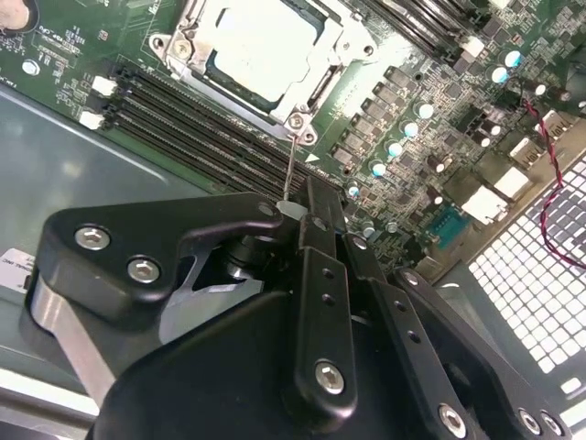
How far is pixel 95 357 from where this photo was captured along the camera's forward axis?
0.063 meters

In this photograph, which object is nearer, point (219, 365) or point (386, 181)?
point (219, 365)

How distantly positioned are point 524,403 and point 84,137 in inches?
9.00

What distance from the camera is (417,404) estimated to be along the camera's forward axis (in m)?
0.065

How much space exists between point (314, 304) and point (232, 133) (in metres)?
0.155

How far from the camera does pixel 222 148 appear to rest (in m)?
0.216

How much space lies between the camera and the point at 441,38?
0.188m

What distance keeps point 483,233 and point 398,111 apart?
0.297 feet

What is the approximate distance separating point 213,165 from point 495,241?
17.4cm

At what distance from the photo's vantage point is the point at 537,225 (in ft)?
0.628

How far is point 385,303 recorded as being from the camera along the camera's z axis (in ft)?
0.300

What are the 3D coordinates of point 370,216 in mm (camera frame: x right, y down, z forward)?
(53, -1, 245)

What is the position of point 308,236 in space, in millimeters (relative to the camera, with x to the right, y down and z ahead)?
(5, 6, 111)

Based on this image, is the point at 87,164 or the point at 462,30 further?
the point at 87,164

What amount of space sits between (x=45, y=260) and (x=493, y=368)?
0.337 ft

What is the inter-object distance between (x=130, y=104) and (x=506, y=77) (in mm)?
209

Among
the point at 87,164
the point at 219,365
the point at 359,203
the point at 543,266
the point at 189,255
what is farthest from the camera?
the point at 359,203

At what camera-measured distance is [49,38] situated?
0.187m

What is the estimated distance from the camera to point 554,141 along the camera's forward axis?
0.205 meters

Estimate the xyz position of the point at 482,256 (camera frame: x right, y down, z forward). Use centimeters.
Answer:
(11.4, 2.3, 21.4)

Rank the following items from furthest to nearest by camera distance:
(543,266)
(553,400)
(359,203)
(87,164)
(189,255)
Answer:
(359,203) > (87,164) > (543,266) > (553,400) > (189,255)

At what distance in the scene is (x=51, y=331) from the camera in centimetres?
7.2
